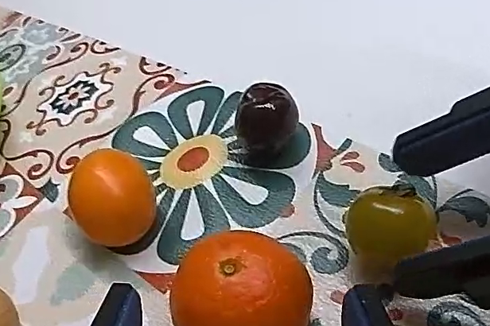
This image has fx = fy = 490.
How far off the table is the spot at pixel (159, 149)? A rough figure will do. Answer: approximately 0.00 m
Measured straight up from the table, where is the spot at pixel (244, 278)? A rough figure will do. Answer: approximately 0.03 m
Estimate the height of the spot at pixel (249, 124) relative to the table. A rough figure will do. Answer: approximately 0.02 m
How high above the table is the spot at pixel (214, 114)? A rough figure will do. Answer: approximately 0.00 m
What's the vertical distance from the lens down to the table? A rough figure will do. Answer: approximately 0.14 m
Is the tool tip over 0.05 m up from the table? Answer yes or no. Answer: no
